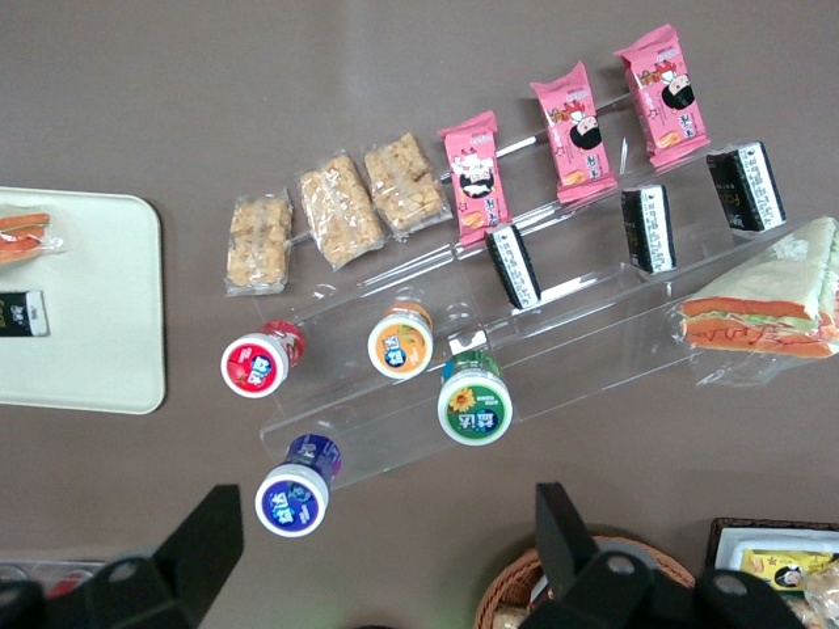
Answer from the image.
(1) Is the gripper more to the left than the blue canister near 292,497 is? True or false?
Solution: false
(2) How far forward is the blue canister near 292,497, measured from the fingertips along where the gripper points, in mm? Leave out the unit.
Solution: 221
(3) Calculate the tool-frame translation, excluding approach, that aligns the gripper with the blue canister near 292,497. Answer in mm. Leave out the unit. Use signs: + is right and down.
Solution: [-94, 117]
